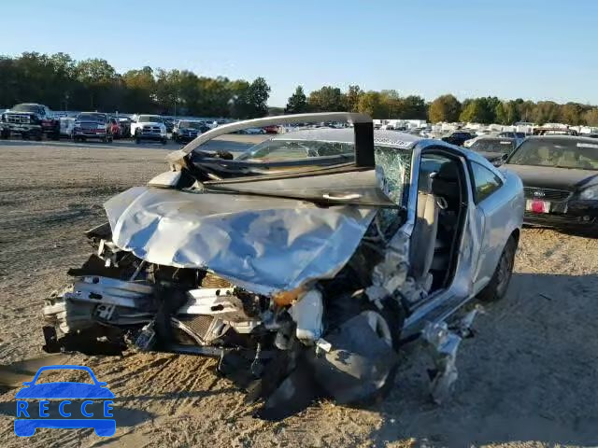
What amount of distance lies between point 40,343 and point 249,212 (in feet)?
6.62

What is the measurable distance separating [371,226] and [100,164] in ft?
58.1

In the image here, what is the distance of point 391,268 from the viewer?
158 inches

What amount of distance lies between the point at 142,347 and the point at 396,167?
2.31 metres

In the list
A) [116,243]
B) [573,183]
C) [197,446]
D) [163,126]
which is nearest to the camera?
[197,446]

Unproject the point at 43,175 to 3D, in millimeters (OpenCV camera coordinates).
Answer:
(-6511, -1250, 15719)

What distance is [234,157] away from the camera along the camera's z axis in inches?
226

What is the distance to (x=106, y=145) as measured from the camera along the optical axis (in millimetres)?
33312

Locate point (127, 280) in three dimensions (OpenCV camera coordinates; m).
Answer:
(-1.13, 0.37, 4.05)

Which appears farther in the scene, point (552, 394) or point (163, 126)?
point (163, 126)

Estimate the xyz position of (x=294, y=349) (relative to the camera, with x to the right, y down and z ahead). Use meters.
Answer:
(-0.02, 0.72, 3.53)

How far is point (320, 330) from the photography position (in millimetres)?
3541

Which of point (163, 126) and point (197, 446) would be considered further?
point (163, 126)

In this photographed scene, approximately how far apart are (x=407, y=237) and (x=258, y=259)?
113 centimetres

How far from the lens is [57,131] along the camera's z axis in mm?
34500

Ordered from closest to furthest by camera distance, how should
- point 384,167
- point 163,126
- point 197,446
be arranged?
point 197,446, point 384,167, point 163,126

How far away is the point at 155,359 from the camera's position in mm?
4520

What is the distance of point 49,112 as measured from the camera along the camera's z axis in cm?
3625

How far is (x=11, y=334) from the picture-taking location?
15.9 ft

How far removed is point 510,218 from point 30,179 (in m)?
11.9

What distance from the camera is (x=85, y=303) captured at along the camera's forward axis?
12.6ft

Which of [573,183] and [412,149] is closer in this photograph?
[412,149]

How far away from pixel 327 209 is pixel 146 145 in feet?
111
